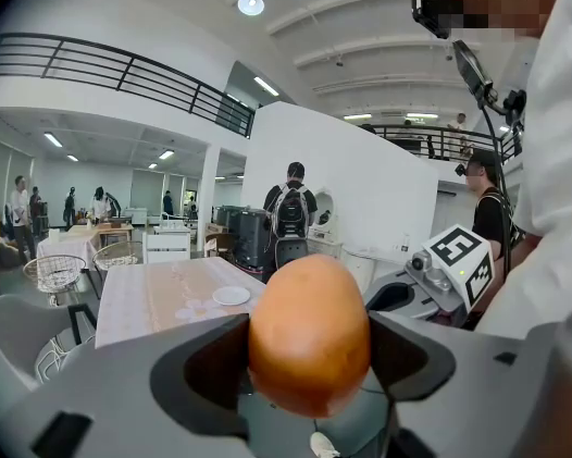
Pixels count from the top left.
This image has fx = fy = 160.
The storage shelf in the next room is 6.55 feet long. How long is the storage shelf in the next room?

6.55 feet

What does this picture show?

A gripper holds a rounded orange object in a large white room with a cloth-covered table, chairs and several people.

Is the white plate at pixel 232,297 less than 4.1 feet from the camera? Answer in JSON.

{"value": true}

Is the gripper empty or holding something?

The gripper is holding something between its jaws.

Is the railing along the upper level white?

No, the railing along the upper level is black.

